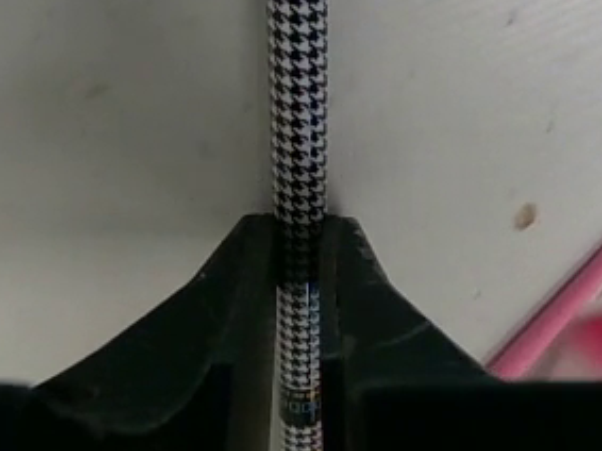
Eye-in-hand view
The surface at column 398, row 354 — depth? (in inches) Somewhere near 3 in.
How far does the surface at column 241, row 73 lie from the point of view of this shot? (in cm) 13 cm or so.
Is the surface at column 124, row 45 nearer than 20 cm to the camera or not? yes
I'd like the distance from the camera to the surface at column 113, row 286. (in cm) Close to 16 cm.
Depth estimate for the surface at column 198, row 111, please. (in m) The camera is 0.14 m from the surface at column 198, row 111.
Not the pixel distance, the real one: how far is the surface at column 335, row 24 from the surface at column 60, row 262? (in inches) My estimate is 3 in.
